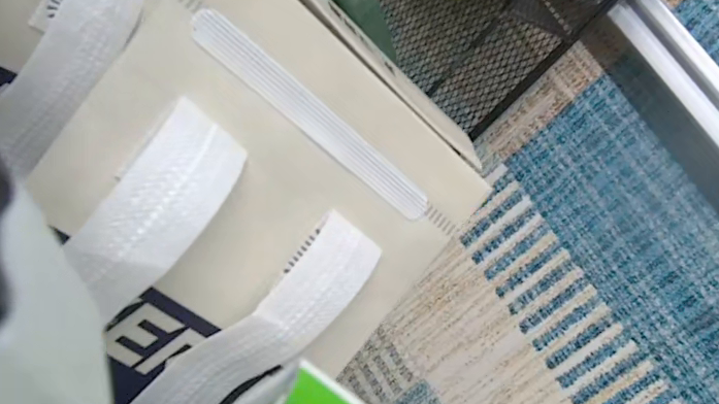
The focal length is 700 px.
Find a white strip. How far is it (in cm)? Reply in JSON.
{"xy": [214, 32], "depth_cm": 19.3}
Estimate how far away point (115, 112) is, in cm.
19.0
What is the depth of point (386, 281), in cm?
24.1
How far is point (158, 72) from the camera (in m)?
0.191
